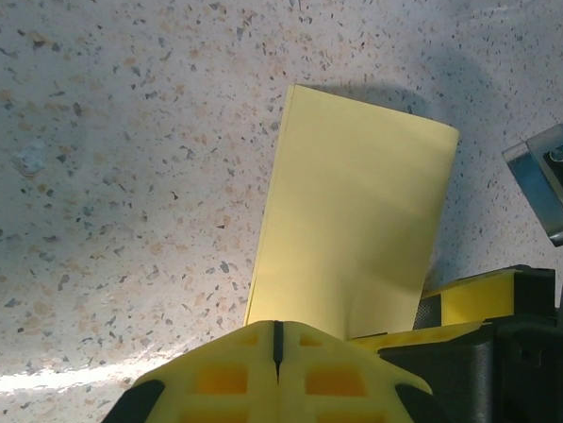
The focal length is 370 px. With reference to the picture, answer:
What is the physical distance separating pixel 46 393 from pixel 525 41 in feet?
1.053

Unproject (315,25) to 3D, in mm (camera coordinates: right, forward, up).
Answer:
(14, 148, 75)

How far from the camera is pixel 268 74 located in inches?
5.48

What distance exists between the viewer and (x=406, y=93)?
0.610 ft

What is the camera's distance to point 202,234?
0.439ft

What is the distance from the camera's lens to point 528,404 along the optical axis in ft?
0.360

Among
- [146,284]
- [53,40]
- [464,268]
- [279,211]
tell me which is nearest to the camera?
[53,40]

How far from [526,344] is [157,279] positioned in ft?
0.385

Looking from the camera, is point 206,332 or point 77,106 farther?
point 206,332

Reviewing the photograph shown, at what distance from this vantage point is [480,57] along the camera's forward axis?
0.218 m

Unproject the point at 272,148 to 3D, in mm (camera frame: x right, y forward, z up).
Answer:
(-4, 145, 25)

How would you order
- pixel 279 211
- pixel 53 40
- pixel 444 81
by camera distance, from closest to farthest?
1. pixel 53 40
2. pixel 279 211
3. pixel 444 81

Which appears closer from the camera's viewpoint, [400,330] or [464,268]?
[400,330]

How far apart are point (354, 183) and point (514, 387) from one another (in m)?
0.090

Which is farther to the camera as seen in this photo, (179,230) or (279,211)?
(279,211)

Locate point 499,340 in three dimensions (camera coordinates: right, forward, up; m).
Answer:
(0.067, 0.113, -0.039)

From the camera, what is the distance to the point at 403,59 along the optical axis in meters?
0.181

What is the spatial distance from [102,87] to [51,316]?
0.071 metres

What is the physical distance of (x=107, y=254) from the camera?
116mm

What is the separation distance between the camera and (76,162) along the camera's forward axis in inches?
4.23

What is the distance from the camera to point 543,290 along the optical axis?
0.596 ft

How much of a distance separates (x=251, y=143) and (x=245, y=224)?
3.1cm
